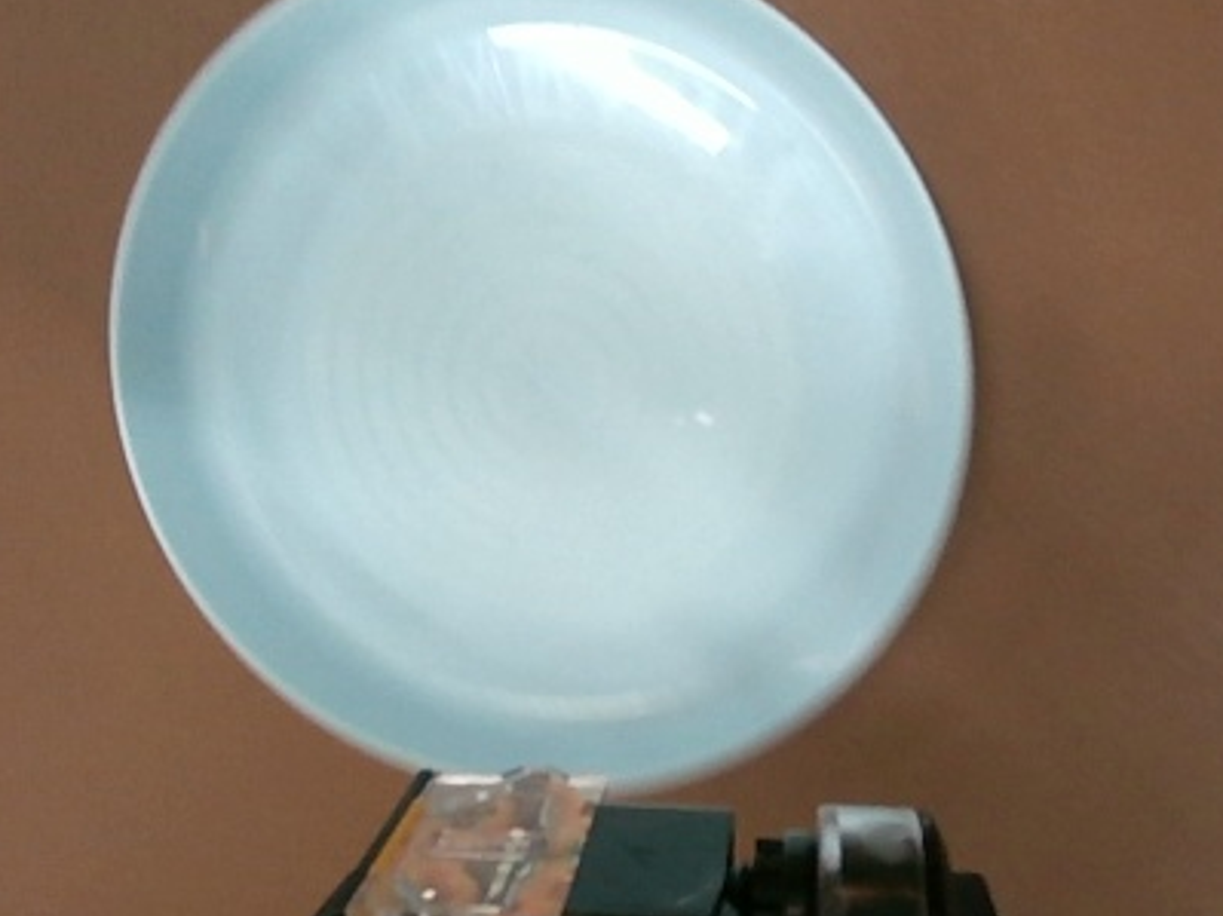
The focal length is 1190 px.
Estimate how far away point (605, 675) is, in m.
0.280
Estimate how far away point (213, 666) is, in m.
0.296
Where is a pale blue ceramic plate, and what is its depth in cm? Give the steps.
Pixel: (547, 353)
Opposite edges: (115, 311), (970, 392)
Size in pixels = sqrt((970 - 115)**2 + (392 - 311)**2) = 859 px
Physical size ~ 18.3 cm
Distance from the camera = focal length * physical size / size in pixels = 1190 * 18.3 / 859 = 25.4 cm
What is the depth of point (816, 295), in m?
0.256
